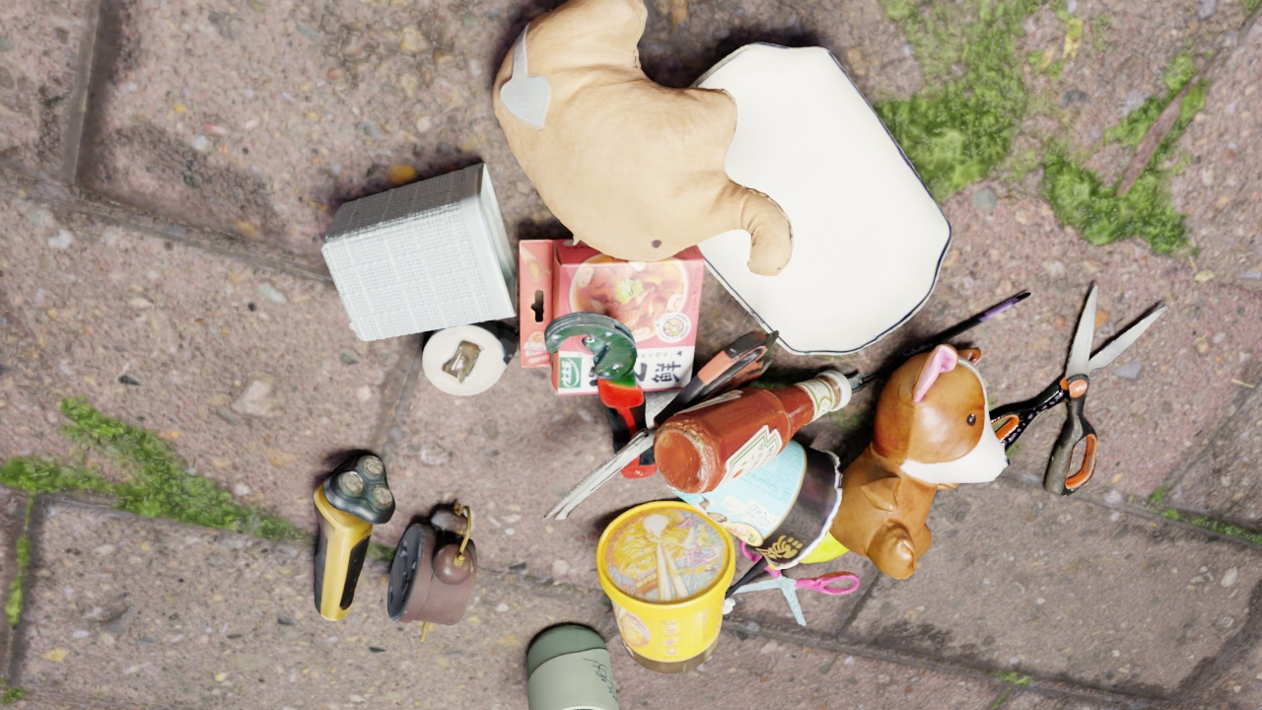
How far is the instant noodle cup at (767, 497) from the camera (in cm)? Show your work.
Edges: (676, 490), (784, 568)
Physical size across the line of sight ≈ 11.2 cm
Apparent size = √((784 - 676)² + (568 - 490)²) = 133 px
Focal length ≈ 900 px
Depth = focal length × physical size / apparent size = 900 × 11.2 / 133 = 75.8 cm
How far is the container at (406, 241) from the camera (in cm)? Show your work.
Edges: (334, 286), (507, 235)
Physical size across the line of sight ≈ 12.5 cm
Apparent size = √((507 - 334)² + (286 - 235)²) = 180 px
Depth = focal length × physical size / apparent size = 900 × 12.5 / 180 = 62.5 cm
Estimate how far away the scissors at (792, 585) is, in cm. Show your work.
Edges: (734, 588), (857, 587)
Physical size across the line of sight ≈ 11.6 cm
Apparent size = √((857 - 734)² + (588 - 587)²) = 123 px
Depth = focal length × physical size / apparent size = 900 × 11.6 / 123 = 84.9 cm
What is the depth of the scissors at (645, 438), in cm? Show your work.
Edges: (544, 517), (771, 332)
Physical size across the line of sight ≈ 22.7 cm
Apparent size = √((771 - 544)² + (517 - 332)²) = 293 px
Depth = focal length × physical size / apparent size = 900 × 22.7 / 293 = 69.7 cm
